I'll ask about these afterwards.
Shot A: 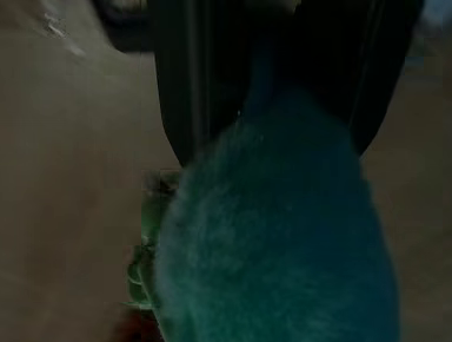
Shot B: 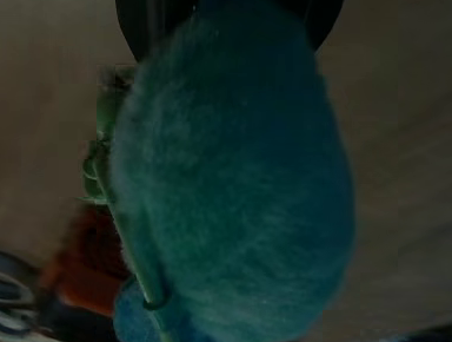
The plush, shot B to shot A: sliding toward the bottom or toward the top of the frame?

toward the bottom

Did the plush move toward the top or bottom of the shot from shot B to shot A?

bottom

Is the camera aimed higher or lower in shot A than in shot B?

higher

